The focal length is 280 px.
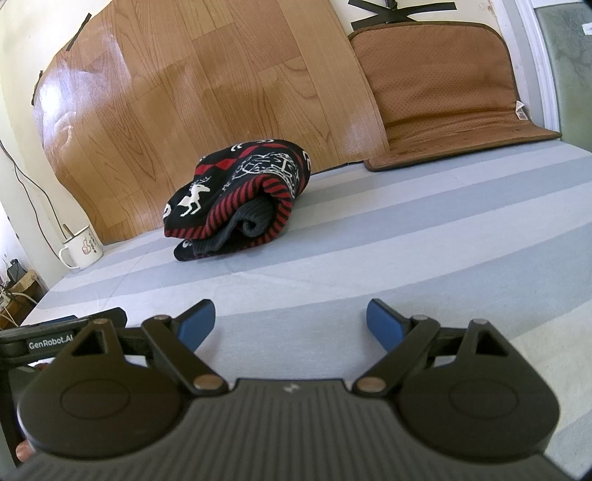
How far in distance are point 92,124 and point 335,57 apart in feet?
1.71

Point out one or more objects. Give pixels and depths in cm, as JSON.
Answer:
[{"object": "full brown cushion", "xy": [444, 89], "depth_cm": 38.2}]

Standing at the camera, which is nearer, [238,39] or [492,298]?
[492,298]

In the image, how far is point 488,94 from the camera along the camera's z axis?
1.194ft

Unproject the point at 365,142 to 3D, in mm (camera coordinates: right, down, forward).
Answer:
(112, -185, 441)

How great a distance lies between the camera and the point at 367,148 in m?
0.44

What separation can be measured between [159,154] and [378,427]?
0.57m

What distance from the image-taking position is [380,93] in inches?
15.95

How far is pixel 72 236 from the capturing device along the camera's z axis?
53.3 centimetres

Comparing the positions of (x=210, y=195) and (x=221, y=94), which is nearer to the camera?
(x=210, y=195)

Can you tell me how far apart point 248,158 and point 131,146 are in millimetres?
342

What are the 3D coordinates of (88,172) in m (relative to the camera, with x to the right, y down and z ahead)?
(-0.490, -0.177, 0.481)

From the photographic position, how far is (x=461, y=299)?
6.27 inches

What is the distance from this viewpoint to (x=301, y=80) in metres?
0.41

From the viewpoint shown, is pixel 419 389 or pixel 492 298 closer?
pixel 419 389

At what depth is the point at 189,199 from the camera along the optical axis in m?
0.28

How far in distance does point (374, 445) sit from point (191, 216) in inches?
10.90

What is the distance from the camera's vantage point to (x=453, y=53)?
34.7 centimetres
